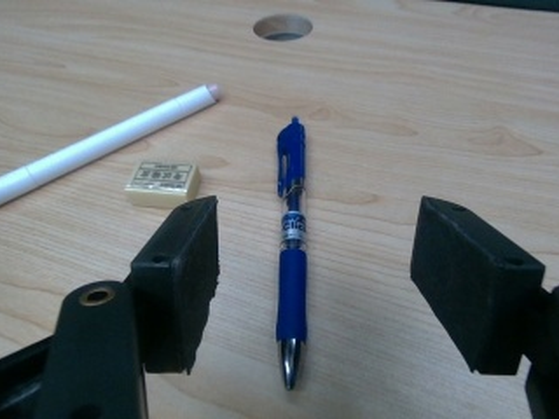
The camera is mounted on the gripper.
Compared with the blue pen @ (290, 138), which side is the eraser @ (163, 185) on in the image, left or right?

left

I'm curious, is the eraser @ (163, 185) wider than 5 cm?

no

